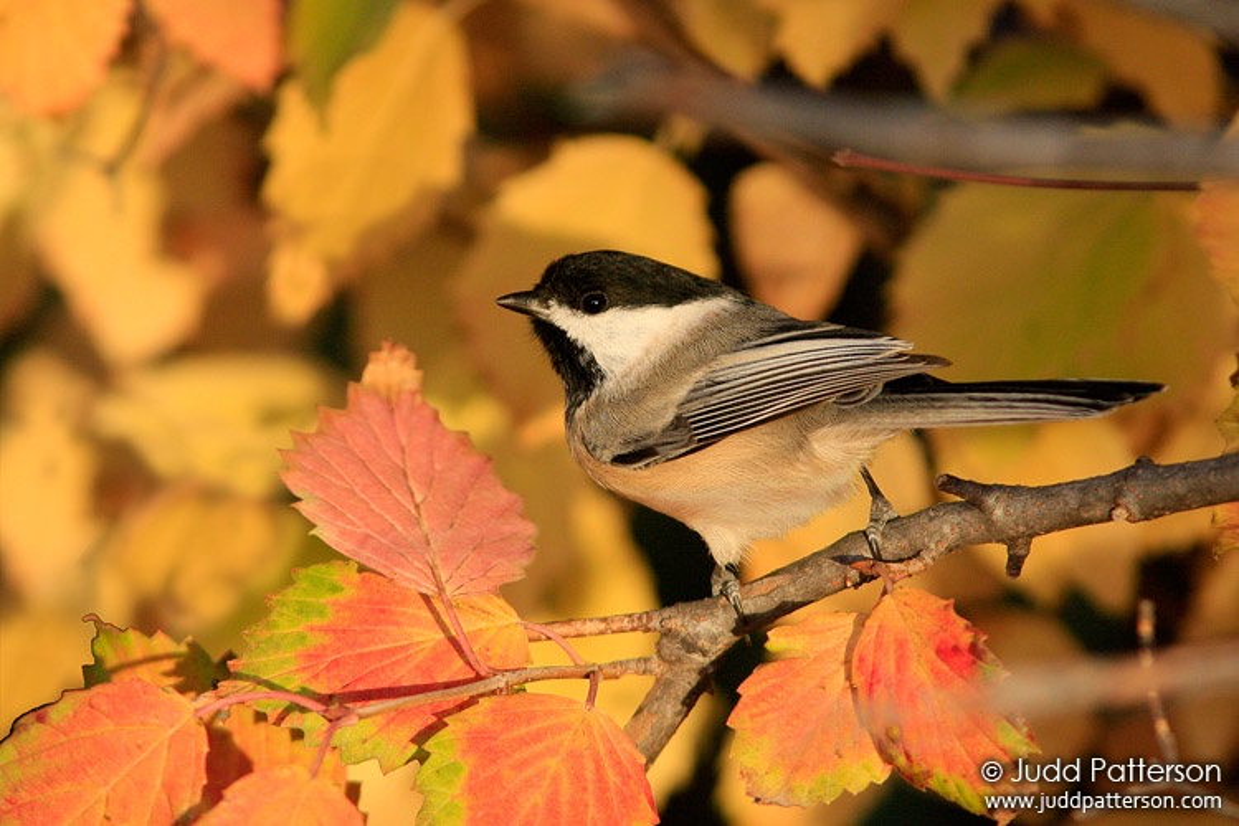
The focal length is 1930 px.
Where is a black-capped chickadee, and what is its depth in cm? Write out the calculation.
Pixel: (745, 395)
Endpoints: (503, 306), (1157, 390)
Size in pixels = √((1157 - 503)² + (390 - 306)²) = 659 px
Real size ≈ 13.8 cm
Distance from the camera = focal length · real size / size in pixels = 1930 · 13.8 / 659 = 40.4 cm
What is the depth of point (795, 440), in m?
0.398
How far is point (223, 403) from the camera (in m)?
0.430
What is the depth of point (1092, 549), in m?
0.381
